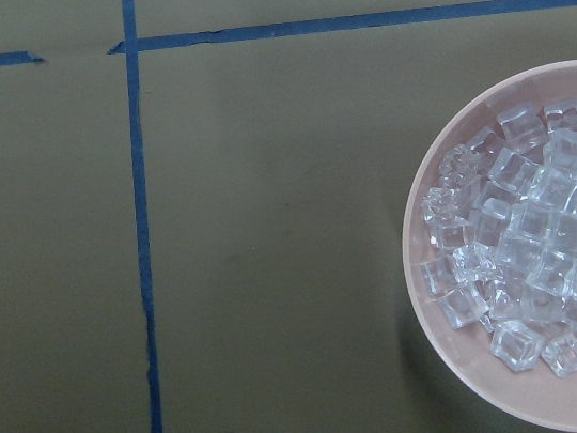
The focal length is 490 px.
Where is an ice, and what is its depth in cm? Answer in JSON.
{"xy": [516, 344], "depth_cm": 31.4}
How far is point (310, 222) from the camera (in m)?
0.377
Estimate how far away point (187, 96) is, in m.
0.384
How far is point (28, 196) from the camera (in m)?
0.395
